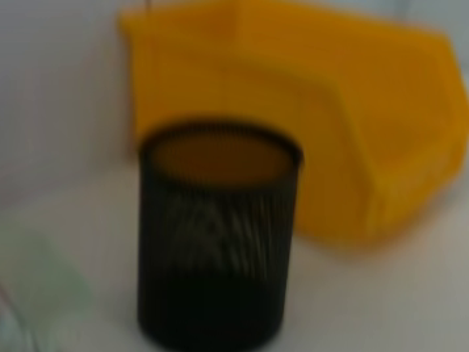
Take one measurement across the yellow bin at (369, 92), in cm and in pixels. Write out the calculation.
Real size ~ 23.1 cm
Edges: (133, 80), (464, 157)
Size in pixels = sqrt((464 - 133)**2 + (157 - 80)**2) = 340 px
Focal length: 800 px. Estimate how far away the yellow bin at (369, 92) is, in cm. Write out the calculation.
Depth = focal length * real size / size in pixels = 800 * 23.1 / 340 = 54.4 cm
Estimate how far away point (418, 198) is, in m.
0.514
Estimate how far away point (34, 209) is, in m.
0.497
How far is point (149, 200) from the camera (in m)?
0.374
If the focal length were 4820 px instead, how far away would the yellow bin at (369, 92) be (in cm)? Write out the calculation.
Depth = focal length * real size / size in pixels = 4820 * 23.1 / 340 = 327.5 cm
